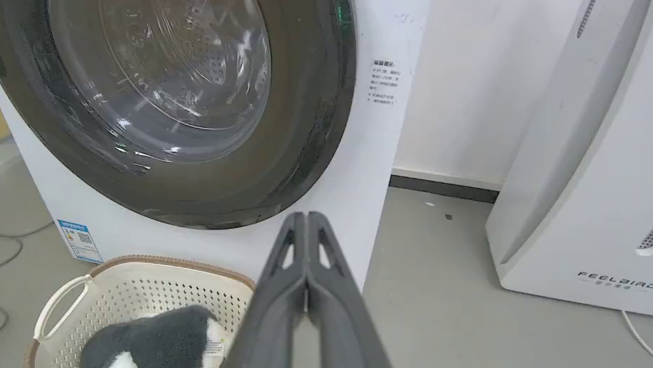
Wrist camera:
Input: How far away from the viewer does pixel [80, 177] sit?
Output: 51.0 cm
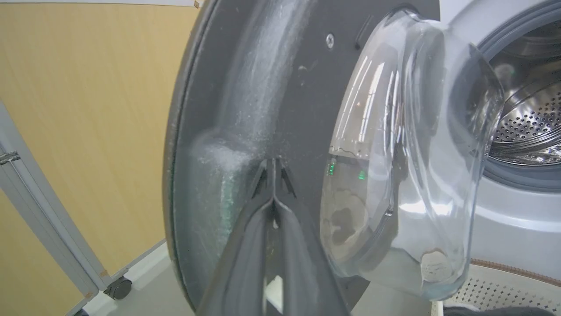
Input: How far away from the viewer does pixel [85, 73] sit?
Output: 40.5 cm
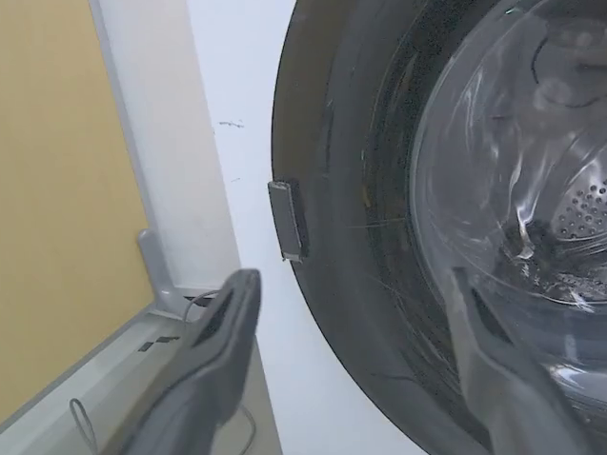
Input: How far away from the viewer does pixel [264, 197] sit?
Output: 38.0 cm
